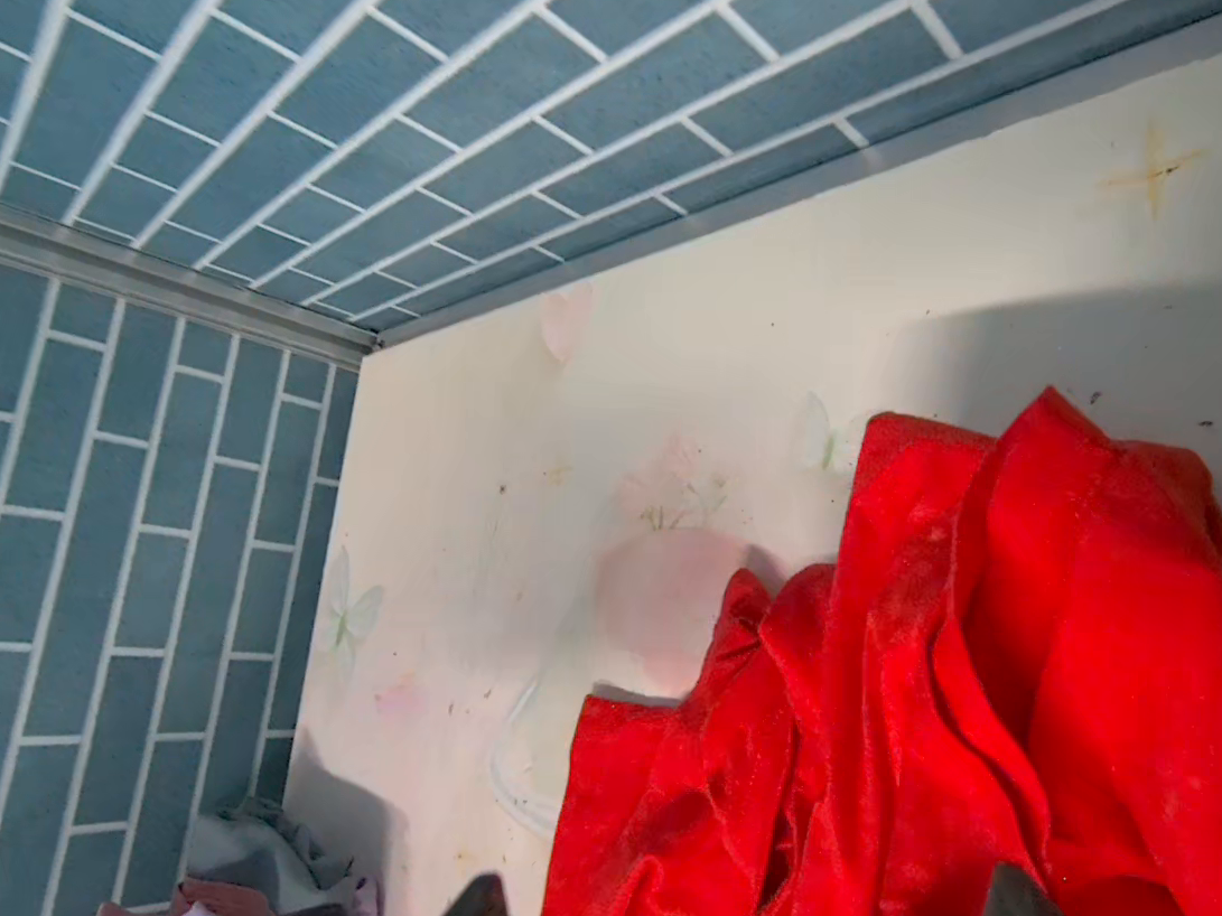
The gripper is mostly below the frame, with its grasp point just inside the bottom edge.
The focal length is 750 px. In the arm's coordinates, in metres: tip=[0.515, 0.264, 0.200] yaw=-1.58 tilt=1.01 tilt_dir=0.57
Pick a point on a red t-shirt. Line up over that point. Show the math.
Red t-shirt: pixel (1038, 703)
Going straight down, the gripper lands at: (1045, 823)
Offset right in the picture ≈ 0.003 m
Offset up in the picture ≈ 0.024 m
Picture right, in the arm's axes = (cos(yaw), sin(yaw)) = (cos(-1.58), sin(-1.58)) = (-0.009, -1.000)
Picture up, in the arm's axes = (-sin(yaw), cos(yaw)) = (1.000, -0.009)
Move = offset right · picture right + offset up · picture up = 0.003 · (-0.009, -1.000) + 0.024 · (1.000, -0.009) = (0.024, -0.003) m
New position = tip + move = (0.515, 0.264) + (0.024, -0.003) = (0.539, 0.261) m
Length of the move = √(0.024² + (-0.003)²) = 0.024 m
Lined up before moving (within 0.02 m)? 0.024 ≥ 0.02, so no
